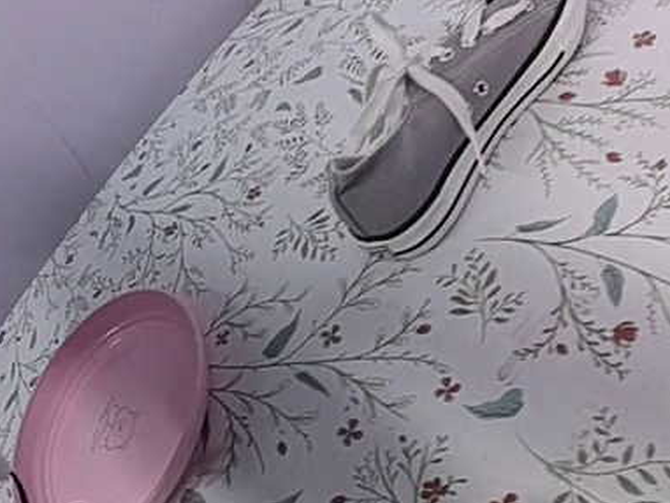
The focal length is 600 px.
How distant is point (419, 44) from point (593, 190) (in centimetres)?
22.1

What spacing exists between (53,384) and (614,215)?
1.350ft

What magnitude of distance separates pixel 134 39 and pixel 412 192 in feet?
1.75

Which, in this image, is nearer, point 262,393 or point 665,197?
point 665,197

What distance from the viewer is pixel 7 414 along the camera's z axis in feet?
1.60

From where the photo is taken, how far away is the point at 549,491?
0.734ft

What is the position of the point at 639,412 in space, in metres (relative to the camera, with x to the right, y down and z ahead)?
(0.127, 0.065, 0.221)

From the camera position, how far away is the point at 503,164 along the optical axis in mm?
341

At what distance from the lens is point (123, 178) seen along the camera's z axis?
2.036 ft

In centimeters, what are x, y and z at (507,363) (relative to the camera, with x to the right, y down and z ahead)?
(8.1, 5.1, 27.0)

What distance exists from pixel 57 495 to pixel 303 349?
0.22 meters

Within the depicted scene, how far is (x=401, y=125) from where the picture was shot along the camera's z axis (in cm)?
31.3

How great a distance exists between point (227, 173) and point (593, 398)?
14.13 inches

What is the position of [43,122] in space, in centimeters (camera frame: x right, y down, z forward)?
(-34.5, -15.7, 64.5)

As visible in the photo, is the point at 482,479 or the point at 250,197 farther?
the point at 250,197

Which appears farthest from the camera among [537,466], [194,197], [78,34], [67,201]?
[67,201]

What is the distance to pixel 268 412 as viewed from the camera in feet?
1.08

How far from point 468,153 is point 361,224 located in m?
0.07

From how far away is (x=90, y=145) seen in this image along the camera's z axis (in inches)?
27.28

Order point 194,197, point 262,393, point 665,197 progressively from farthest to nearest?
point 194,197, point 262,393, point 665,197

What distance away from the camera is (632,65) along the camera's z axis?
0.33 m

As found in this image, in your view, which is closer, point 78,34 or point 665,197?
point 665,197

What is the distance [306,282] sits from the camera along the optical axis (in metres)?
0.37
